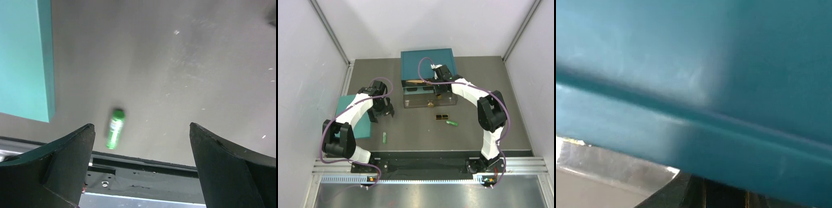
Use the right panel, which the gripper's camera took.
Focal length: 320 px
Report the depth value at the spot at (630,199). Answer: 235 mm.
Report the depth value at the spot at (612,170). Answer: 232 mm.
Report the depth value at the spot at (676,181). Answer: 105 mm.
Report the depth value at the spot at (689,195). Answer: 96 mm.
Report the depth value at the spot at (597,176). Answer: 235 mm.
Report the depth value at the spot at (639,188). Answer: 232 mm.
